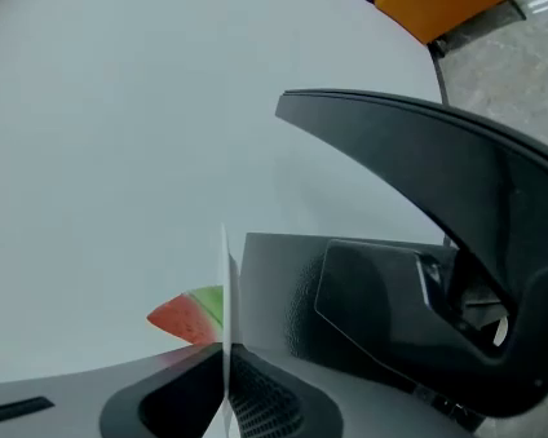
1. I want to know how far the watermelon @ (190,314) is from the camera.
10.6 cm, roughly.
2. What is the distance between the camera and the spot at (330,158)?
Estimated at 48.3 cm.
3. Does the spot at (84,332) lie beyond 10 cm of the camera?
yes
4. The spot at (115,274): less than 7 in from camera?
no
